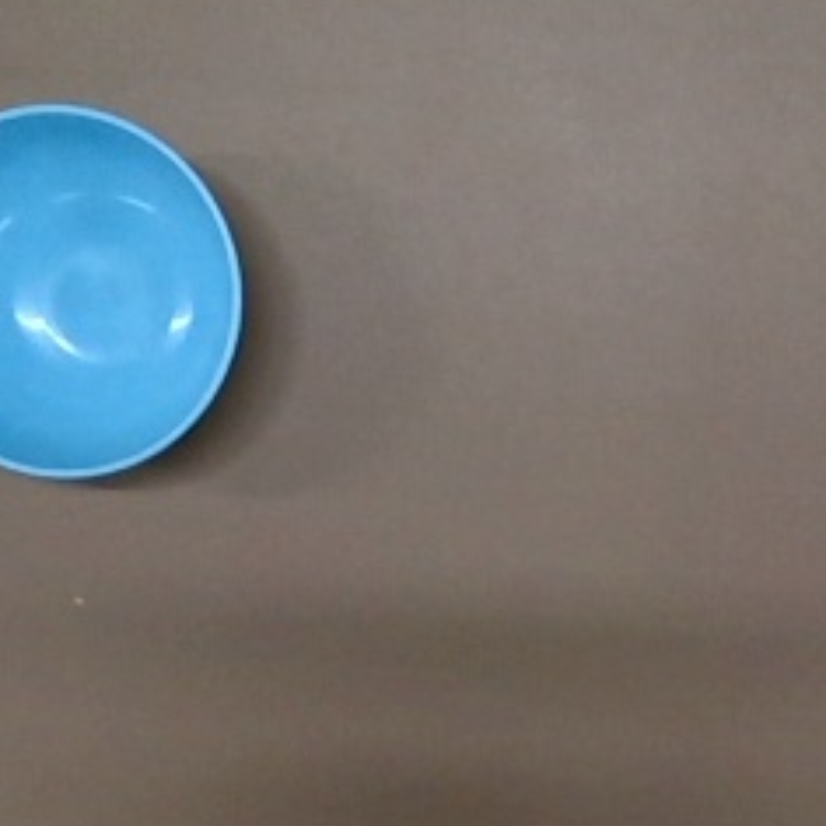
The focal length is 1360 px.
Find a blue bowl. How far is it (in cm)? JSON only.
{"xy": [61, 292], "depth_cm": 53.0}
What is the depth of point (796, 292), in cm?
53.4
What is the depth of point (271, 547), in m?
0.55
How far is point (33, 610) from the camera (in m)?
0.56
